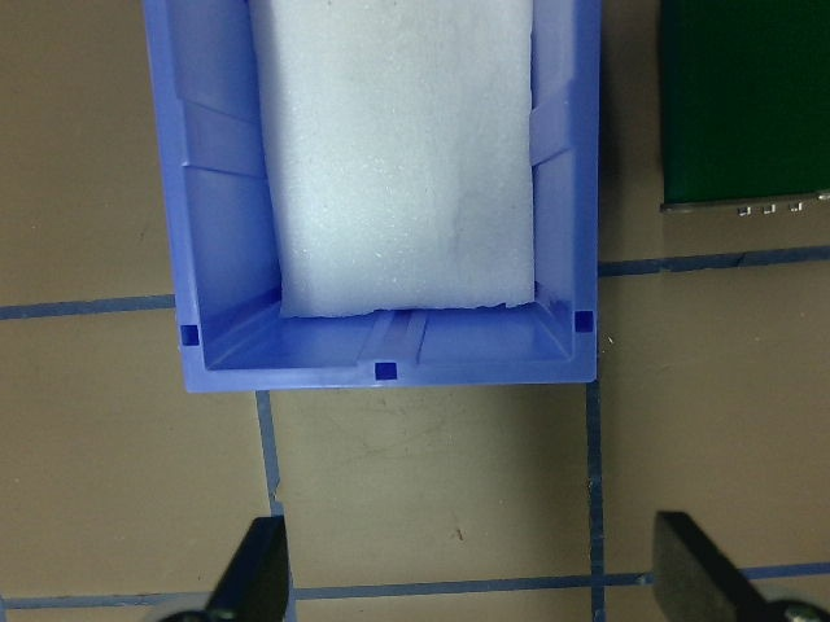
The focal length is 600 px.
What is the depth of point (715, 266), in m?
0.412
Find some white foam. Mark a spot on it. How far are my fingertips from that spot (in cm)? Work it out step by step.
Where the fingertips would meet: pixel (465, 528), depth ≈ 16.0 cm
White foam: pixel (396, 100), depth ≈ 36.9 cm
Ahead = object depth − fingertip depth = 36.9 − 16.0 = 20.9 cm
Right of the fingertips ≈ -2.6 cm
Down from the fingertips ≈ -18.8 cm
Straight-line distance = √(ahead² + right² + down²) = √(20.9² + (-2.6)² + (-18.8)²) = 28.2 cm
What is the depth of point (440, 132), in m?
0.372
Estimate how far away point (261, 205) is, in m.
0.380
